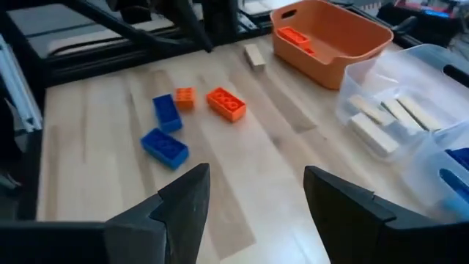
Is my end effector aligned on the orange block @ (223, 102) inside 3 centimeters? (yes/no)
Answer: no
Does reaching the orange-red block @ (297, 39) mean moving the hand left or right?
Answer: right
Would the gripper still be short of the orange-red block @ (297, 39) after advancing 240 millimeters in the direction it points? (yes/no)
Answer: yes
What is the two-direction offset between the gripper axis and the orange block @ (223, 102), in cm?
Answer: left by 3.3 / down by 3.5
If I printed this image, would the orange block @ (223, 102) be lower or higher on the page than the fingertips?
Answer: higher
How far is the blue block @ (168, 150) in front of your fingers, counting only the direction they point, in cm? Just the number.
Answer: 20.4
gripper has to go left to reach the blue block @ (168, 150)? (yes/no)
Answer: yes
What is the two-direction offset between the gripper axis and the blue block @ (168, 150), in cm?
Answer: left by 10.6 / down by 8.3
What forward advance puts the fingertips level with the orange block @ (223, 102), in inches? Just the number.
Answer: 11.3
